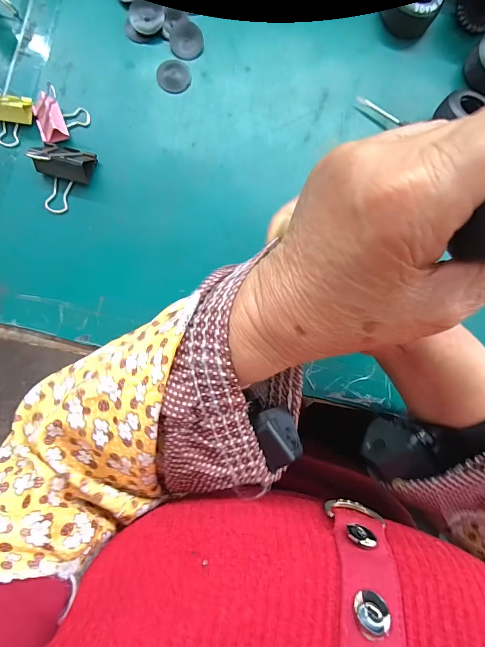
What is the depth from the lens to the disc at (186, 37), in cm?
28.1
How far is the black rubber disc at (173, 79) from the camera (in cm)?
27.9
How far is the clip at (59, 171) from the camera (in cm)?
25.3
